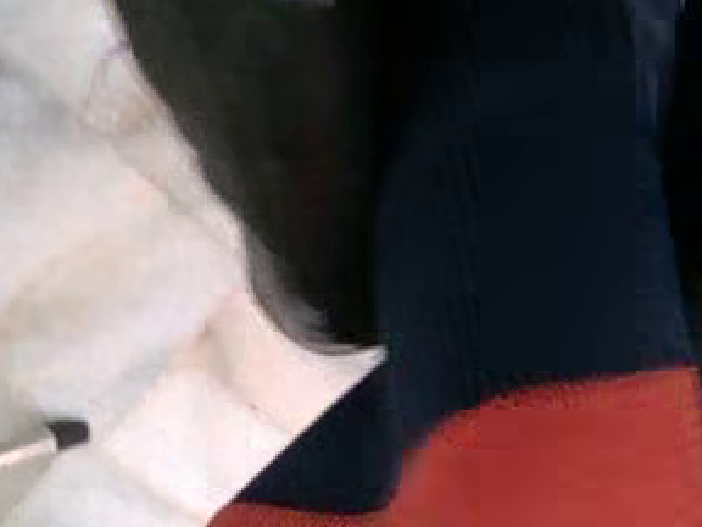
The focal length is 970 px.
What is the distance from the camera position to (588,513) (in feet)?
0.19

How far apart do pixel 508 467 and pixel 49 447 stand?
3.095ft

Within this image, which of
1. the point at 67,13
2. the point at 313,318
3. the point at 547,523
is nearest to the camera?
the point at 547,523

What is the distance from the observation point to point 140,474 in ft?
3.19

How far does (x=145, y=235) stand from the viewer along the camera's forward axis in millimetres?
899

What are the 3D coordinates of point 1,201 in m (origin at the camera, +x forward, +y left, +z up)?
(0.911, 0.304, 0.052)

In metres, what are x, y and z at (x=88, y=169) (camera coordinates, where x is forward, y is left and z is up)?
(0.890, 0.224, 0.079)

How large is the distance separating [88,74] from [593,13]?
841 millimetres

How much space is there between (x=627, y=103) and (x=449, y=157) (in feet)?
0.04

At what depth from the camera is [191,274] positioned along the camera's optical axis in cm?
90.3

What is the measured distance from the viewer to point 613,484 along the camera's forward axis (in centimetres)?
5.9

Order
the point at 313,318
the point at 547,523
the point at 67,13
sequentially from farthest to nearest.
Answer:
the point at 67,13
the point at 313,318
the point at 547,523

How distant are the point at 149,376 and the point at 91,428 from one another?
0.277 ft

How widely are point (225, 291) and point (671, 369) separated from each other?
85.2 cm

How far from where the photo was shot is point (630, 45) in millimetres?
70

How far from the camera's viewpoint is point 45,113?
0.88 meters

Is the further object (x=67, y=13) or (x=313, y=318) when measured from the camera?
(x=67, y=13)

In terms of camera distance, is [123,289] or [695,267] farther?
[123,289]

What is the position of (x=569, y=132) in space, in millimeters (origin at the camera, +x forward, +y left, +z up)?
(66, -15, 9)

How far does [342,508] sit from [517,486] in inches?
0.66

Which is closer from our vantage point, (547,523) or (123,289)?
(547,523)

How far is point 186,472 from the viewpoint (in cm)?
96.4

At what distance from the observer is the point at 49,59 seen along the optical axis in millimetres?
868
